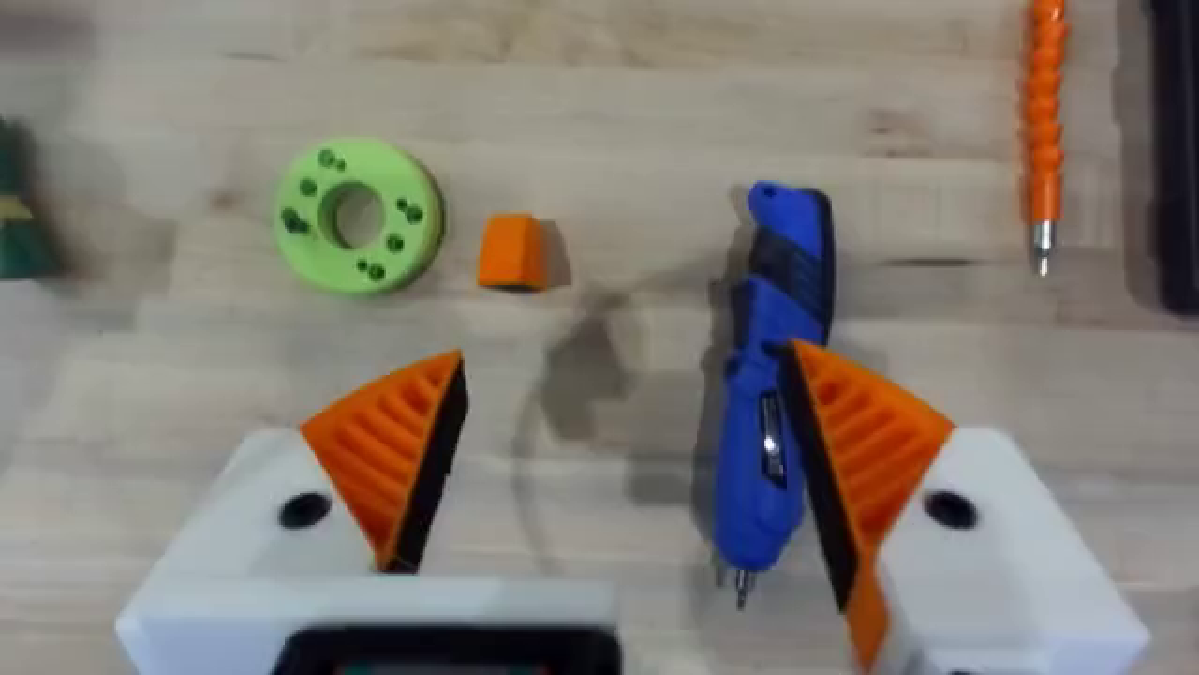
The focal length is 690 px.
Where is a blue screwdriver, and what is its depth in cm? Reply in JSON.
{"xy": [780, 299], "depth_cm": 34.8}
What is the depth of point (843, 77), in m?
0.383
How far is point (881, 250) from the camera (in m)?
0.382
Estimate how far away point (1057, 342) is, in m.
0.379
